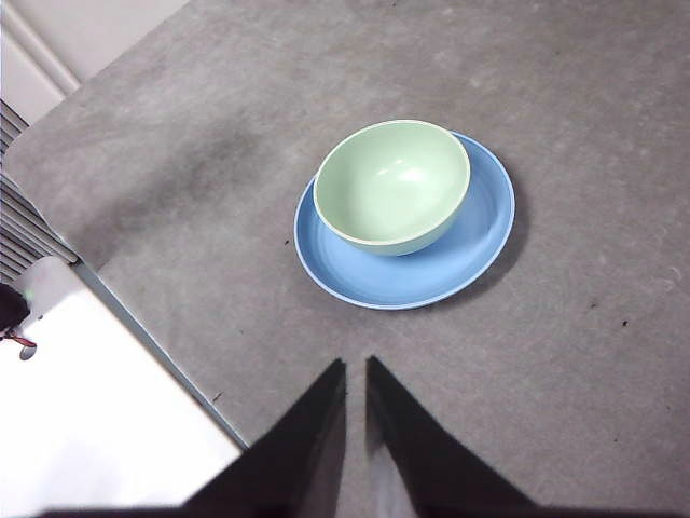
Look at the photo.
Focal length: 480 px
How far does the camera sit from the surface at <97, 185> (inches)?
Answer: approximately 23.7 in
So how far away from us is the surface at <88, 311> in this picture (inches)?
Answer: approximately 19.7 in
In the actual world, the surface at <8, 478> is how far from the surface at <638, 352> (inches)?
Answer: approximately 20.8 in
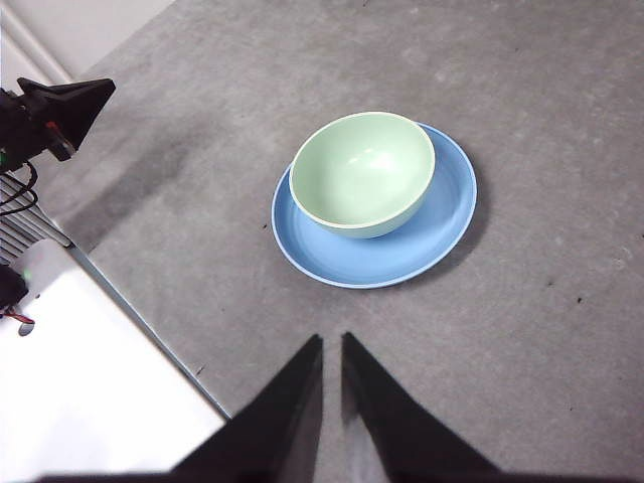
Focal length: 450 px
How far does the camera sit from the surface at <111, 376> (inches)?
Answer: approximately 17.2 in
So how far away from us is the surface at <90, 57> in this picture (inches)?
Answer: approximately 54.0 in
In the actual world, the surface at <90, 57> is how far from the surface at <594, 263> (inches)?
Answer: approximately 58.4 in
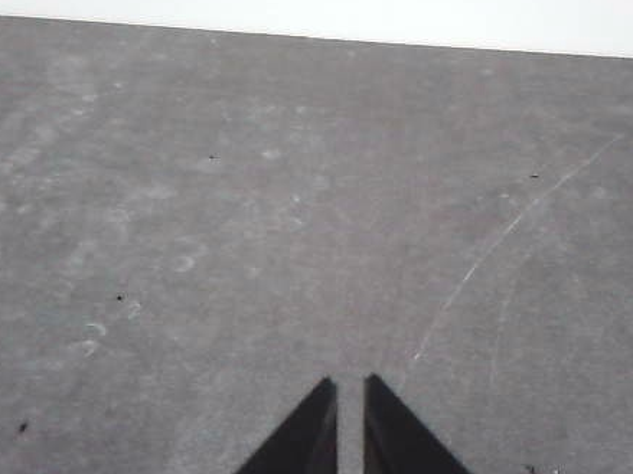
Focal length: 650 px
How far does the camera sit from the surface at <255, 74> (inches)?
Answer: approximately 23.4 in
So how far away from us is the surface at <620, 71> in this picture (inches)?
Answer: approximately 25.6 in
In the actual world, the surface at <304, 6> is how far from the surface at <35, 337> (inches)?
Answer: approximately 18.8 in
